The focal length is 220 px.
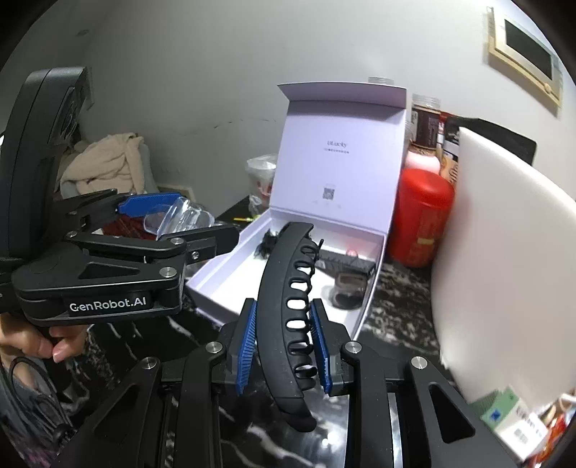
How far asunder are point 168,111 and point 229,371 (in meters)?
1.027

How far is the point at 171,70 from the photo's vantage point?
0.592 metres

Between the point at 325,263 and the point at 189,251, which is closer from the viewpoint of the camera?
the point at 189,251

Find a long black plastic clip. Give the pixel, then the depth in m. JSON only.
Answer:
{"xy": [284, 317], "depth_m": 0.109}

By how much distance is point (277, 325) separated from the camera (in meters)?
0.106

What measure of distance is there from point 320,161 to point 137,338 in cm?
42.2

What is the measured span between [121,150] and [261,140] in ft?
2.007

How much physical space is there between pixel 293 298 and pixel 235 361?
54mm

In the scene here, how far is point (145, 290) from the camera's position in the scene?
2.79 inches

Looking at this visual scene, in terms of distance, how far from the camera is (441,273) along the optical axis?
27.1 cm

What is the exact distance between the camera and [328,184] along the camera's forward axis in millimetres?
364

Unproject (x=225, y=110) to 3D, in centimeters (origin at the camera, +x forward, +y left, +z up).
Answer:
(61.6, 19.4, 44.7)

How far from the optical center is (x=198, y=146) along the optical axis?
764mm

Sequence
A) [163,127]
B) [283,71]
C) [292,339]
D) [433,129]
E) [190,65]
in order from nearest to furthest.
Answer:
[292,339]
[433,129]
[283,71]
[190,65]
[163,127]

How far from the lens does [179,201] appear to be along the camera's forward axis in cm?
14.7

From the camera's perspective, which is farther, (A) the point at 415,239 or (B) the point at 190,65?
(B) the point at 190,65

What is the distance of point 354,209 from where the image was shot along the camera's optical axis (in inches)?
13.78

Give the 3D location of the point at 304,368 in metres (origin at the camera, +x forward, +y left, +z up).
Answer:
(0.102, -0.010, -0.063)
